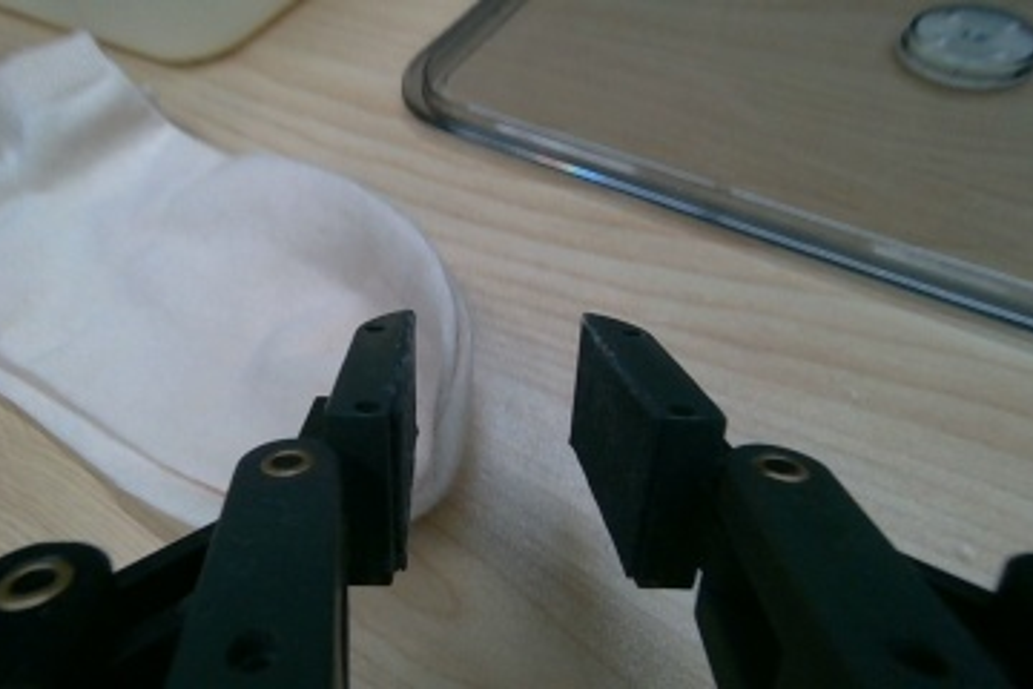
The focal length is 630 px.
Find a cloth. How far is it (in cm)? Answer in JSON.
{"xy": [150, 277], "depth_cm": 15.7}
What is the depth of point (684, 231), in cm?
15.9
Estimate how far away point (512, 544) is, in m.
0.118
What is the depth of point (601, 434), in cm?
9.0
